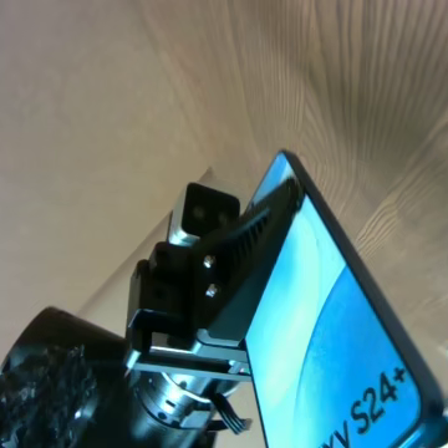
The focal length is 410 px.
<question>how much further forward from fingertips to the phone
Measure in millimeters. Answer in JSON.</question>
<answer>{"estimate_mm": 20}</answer>
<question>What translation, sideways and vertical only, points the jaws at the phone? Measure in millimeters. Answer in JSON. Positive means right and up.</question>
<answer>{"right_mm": 21, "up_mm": -29}</answer>
